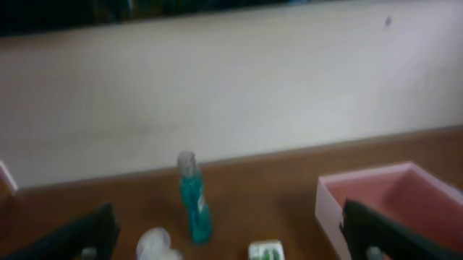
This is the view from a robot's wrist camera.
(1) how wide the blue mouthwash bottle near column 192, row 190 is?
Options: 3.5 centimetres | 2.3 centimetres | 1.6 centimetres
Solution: 3.5 centimetres
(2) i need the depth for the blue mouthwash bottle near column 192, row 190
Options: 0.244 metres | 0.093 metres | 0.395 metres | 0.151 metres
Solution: 0.395 metres
